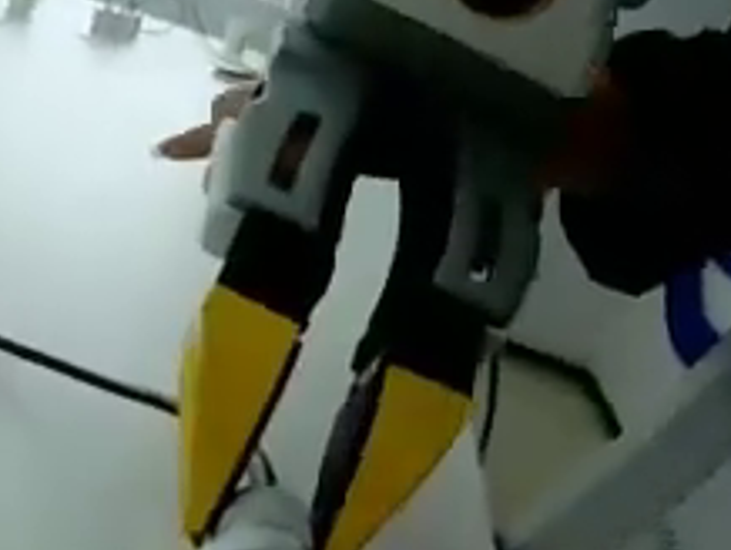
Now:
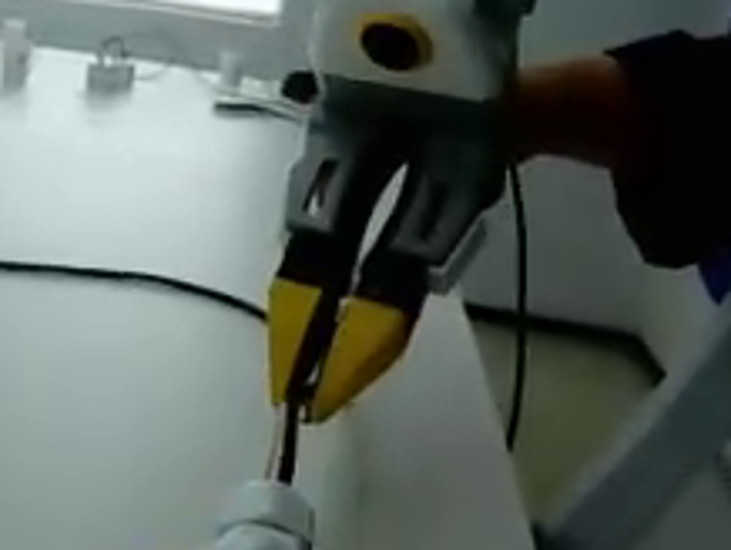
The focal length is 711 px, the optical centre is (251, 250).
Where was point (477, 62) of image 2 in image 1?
moved
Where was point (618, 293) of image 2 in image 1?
[580, 325]
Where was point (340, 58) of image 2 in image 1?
moved
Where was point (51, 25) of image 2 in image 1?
out of view
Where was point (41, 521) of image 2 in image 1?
out of view
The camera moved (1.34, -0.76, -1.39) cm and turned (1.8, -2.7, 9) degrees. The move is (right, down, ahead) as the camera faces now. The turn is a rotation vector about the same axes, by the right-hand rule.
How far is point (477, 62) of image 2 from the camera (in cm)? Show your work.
Same point in image 1: it moved, so can't triangulate
Estimated depth ~ 24.1 cm
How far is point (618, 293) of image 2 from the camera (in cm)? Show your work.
Same point in image 1: (580, 325)
Lens distortion: too large to triangulate
Estimated depth ~ 256.3 cm
